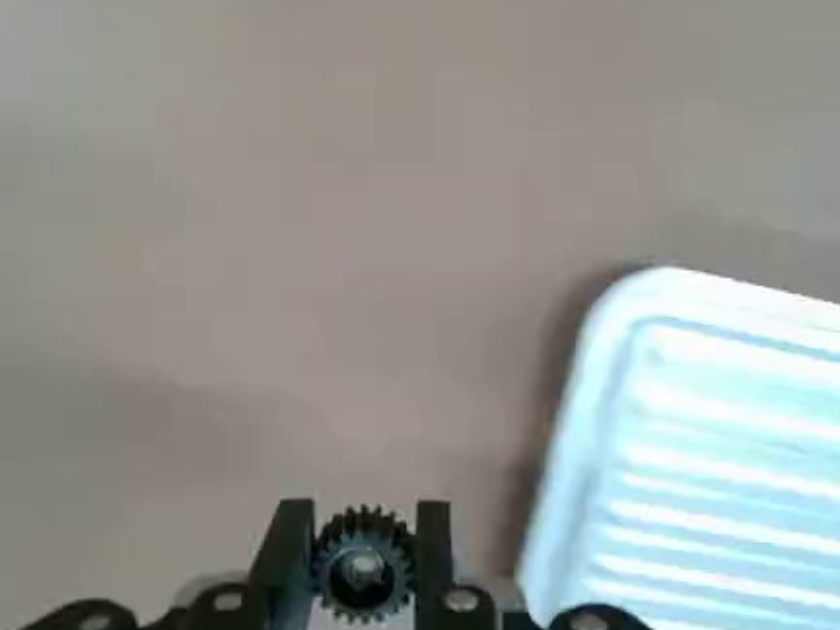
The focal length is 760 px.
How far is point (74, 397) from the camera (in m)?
0.24
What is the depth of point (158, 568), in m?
0.25
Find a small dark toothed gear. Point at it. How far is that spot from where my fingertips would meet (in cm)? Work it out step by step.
Where the fingertips would meet: pixel (367, 541), depth ≈ 15.6 cm
Small dark toothed gear: pixel (362, 549), depth ≈ 15.2 cm
Ahead = object depth − fingertip depth = 15.2 − 15.6 = -0.4 cm
Right of the fingertips ≈ -0.1 cm
Down from the fingertips ≈ 0.0 cm
Distance = √(ahead² + right² + down²) = √((-0.4)² + (-0.1)² + 0.0²) = 0.4 cm
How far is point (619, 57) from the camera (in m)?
0.24
